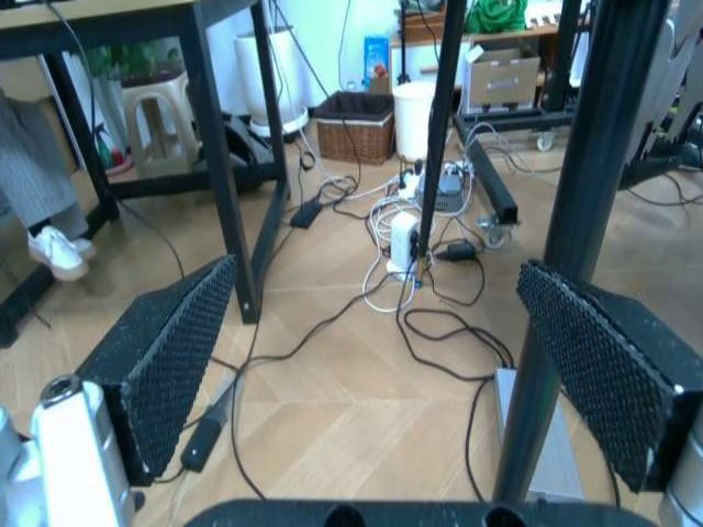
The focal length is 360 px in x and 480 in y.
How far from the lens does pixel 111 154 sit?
2237mm

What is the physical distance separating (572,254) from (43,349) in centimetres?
150.0

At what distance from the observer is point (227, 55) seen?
2452mm

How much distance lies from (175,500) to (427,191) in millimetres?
866

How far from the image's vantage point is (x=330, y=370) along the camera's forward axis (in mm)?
1002

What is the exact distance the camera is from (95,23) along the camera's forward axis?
0.79 meters

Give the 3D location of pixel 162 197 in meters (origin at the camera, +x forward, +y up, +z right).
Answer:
(1.907, 0.282, -1.020)

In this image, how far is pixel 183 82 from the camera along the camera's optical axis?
72.08 inches

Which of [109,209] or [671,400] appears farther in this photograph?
[109,209]

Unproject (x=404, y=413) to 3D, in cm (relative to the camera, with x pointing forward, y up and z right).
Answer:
(89.1, -27.7, 13.7)

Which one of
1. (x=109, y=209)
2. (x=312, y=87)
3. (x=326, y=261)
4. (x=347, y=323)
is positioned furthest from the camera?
(x=312, y=87)

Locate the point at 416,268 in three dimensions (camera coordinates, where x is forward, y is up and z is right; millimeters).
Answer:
(1188, -5, 222)

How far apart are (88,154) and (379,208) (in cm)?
137.0

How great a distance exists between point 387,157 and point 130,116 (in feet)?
4.39

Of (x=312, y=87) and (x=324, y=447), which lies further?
(x=312, y=87)

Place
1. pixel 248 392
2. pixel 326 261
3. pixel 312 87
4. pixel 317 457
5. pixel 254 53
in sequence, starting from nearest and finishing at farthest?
1. pixel 317 457
2. pixel 248 392
3. pixel 326 261
4. pixel 254 53
5. pixel 312 87

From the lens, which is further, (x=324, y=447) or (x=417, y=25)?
(x=417, y=25)

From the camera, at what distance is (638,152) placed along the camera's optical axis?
1.16 m

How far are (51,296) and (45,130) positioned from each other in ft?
1.63

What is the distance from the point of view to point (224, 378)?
1014mm

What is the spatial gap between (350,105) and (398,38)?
1.460 ft

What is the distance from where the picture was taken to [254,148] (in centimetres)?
177.2

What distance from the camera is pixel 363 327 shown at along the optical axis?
1103 mm
